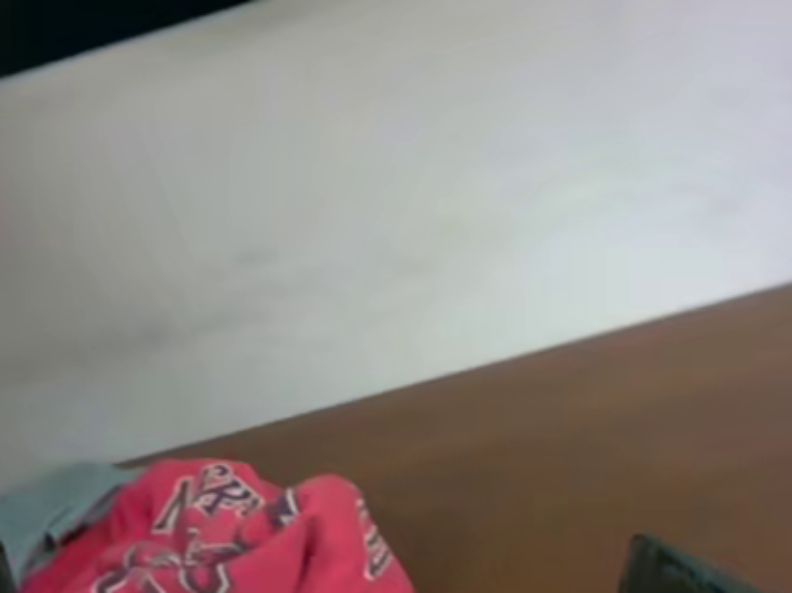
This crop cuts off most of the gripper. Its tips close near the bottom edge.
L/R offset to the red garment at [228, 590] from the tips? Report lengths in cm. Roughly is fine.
Left by 4 cm.

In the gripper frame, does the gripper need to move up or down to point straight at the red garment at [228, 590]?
Down.

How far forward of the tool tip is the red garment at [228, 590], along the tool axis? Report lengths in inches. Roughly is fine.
Approximately 6 in.

